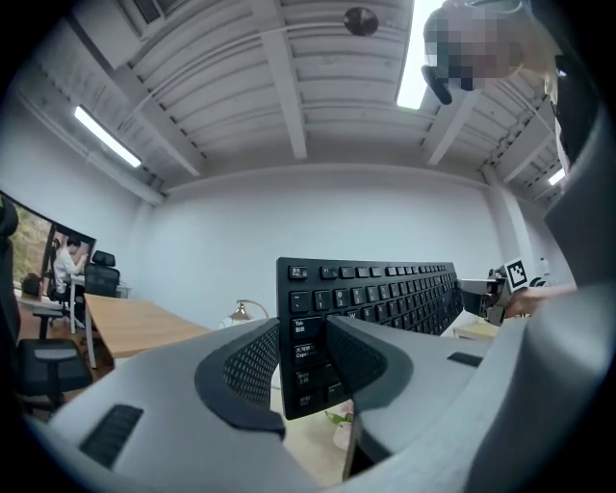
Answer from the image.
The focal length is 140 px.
Query: Between the point at (289, 230) and the point at (269, 174), which is at greater depth?
A: the point at (269, 174)
B: the point at (289, 230)
Result: A
Query: How far is it from the point at (289, 230) over to the point at (190, 234)?
A: 4.8 ft
B: 7.0 ft
C: 10.0 ft
D: 3.4 ft
Result: A
Query: Say whether the point at (374, 168) is located less than 2.2 ft from the camera that shot this.
A: Yes
B: No
Result: B
Query: depth of the point at (391, 156)
A: 5.1 ft
B: 10.1 ft
C: 7.2 ft
Result: A
Query: Is the camera more than 10 ft away from the point at (190, 234)?
A: Yes
B: No
Result: B
Query: what depth is the point at (186, 244) at
A: 9.8 ft
B: 5.5 ft
Result: B
